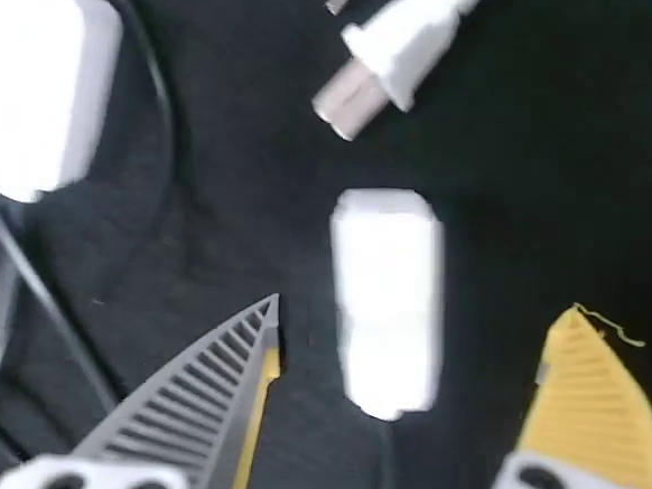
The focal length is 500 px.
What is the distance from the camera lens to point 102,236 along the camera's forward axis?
15.9 cm

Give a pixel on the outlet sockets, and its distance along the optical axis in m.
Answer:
(34, 95), 0.137 m

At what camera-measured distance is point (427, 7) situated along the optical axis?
0.437ft

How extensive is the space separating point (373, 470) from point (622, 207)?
107mm

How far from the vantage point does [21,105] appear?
138 mm

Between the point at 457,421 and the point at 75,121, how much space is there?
0.465 ft

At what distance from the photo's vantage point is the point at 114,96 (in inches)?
5.91

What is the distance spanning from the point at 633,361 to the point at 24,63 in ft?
0.615

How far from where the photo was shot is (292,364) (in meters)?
0.158

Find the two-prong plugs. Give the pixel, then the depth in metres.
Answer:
[404,54], 0.136 metres

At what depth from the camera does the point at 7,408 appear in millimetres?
175

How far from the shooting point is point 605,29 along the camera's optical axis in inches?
5.18

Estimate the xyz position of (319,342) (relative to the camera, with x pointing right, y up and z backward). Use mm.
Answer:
(-2, -30, -156)

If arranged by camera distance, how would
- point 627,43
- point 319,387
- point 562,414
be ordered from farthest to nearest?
point 319,387 → point 627,43 → point 562,414

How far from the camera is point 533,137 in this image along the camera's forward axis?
13.8cm

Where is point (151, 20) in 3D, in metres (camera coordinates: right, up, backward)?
(-0.050, 0.064, -0.145)

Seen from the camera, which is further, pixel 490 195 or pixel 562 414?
pixel 490 195

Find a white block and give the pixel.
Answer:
(388, 295)

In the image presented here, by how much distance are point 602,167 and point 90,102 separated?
14.3 centimetres

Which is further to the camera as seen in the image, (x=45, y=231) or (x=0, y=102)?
(x=45, y=231)
